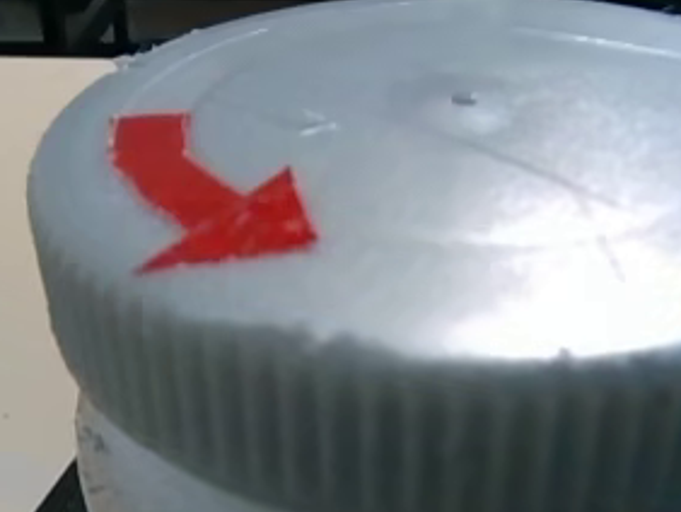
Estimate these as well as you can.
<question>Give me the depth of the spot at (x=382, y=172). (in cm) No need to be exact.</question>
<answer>7 centimetres.</answer>
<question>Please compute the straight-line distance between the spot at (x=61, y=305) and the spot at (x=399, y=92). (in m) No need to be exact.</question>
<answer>0.03 metres.</answer>
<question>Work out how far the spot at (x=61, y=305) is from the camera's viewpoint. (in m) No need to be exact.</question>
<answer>0.06 metres.</answer>
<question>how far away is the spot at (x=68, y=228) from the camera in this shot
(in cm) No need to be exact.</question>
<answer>6 centimetres.</answer>
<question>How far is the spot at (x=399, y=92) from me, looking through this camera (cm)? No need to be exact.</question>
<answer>8 centimetres.</answer>
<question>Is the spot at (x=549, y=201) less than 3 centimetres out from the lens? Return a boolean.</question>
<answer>False</answer>
